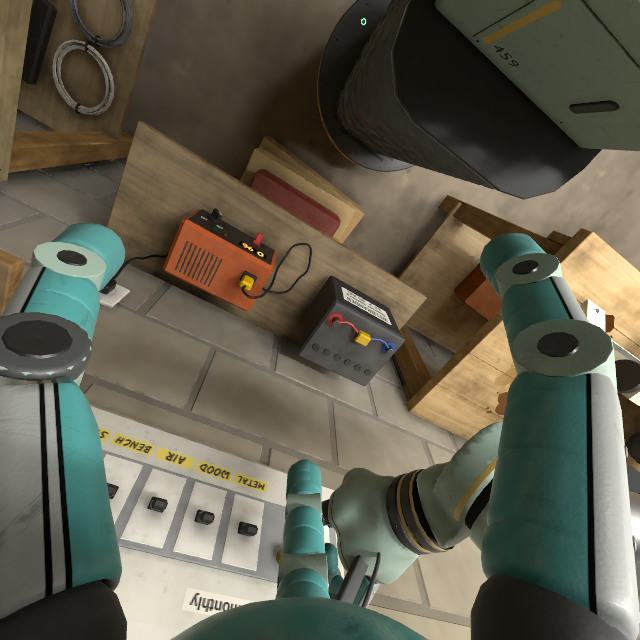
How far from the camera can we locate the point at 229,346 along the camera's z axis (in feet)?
2.72

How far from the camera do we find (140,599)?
0.31m

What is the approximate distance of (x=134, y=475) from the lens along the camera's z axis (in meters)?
0.38

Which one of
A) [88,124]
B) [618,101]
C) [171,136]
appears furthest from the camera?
[171,136]

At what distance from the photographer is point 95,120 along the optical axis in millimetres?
1210

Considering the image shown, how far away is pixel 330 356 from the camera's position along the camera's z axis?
0.82m

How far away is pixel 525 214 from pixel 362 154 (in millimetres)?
960

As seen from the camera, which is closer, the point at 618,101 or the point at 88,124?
the point at 618,101

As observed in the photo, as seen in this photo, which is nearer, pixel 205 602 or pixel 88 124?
pixel 205 602

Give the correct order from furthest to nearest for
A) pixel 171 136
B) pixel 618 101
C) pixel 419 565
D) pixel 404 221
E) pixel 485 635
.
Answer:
pixel 404 221, pixel 171 136, pixel 419 565, pixel 618 101, pixel 485 635

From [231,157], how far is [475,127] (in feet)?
4.24

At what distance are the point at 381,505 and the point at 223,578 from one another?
22.1 cm

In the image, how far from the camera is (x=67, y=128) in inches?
48.04

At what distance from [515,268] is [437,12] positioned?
1.420 feet

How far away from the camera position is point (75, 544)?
0.04 meters

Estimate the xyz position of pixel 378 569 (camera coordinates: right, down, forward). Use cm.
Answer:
(4.5, 19.1, 24.6)

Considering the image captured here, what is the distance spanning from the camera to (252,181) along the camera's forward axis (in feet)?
3.59

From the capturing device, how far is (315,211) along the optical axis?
1.13m

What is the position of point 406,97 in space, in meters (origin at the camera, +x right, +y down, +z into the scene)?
(0.108, -0.278, 0.402)

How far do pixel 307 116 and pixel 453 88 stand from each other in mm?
1171

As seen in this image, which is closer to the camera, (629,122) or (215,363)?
(629,122)

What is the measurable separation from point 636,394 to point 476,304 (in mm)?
815

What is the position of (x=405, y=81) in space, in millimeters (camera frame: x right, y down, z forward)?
(105, -292, 394)
